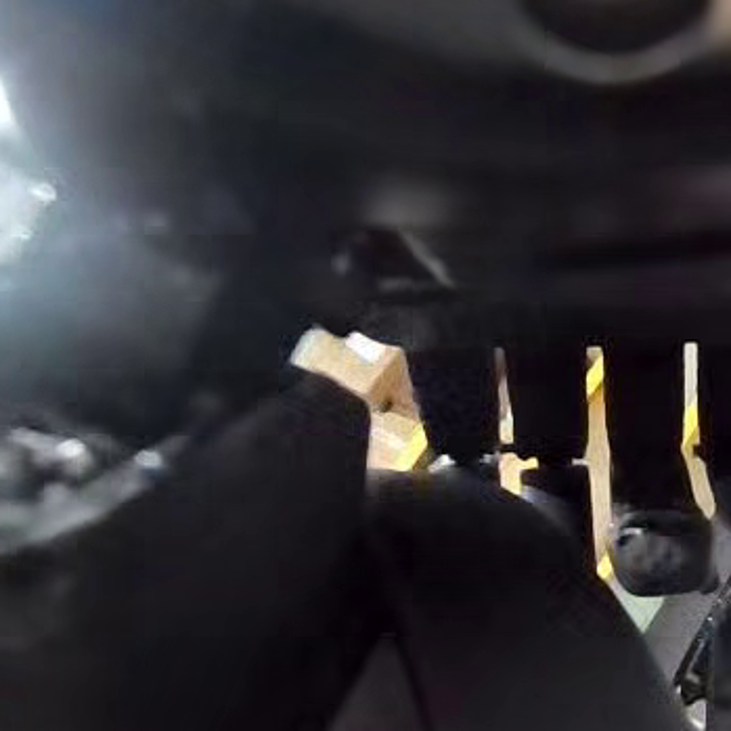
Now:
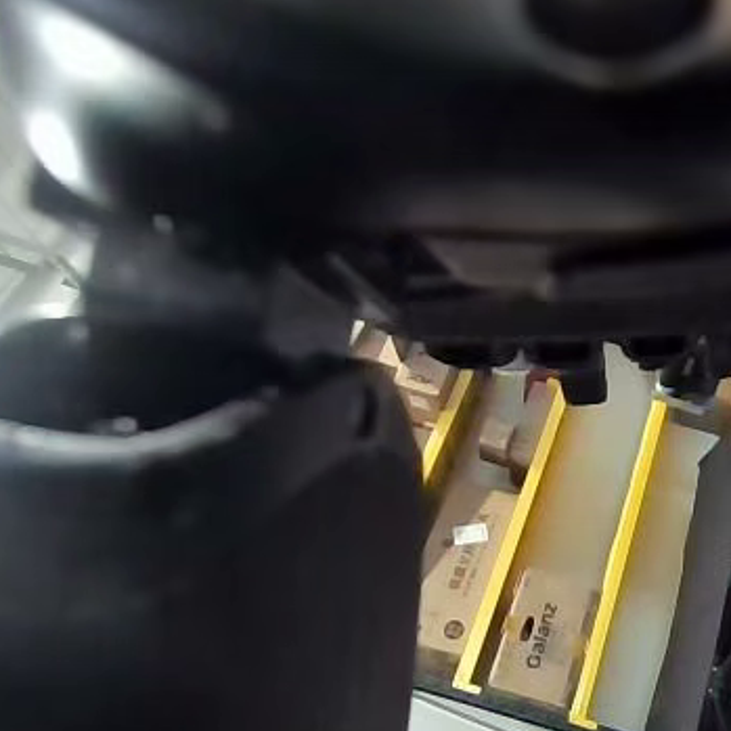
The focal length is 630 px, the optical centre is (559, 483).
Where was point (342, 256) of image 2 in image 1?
on the gripper
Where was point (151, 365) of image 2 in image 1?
moved
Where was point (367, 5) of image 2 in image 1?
on the gripper
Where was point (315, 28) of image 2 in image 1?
on the gripper
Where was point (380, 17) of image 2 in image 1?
on the gripper
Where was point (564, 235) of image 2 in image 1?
on the gripper
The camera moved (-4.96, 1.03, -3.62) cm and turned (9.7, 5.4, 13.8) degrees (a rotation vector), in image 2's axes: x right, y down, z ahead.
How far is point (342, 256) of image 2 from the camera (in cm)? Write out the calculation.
In image 1: it moves with the camera, so can't triangulate
Depth by eye ≈ 4.9 cm
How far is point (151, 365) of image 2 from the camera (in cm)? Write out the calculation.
In image 1: it moved, so can't triangulate
Depth by eye ≈ 4.3 cm
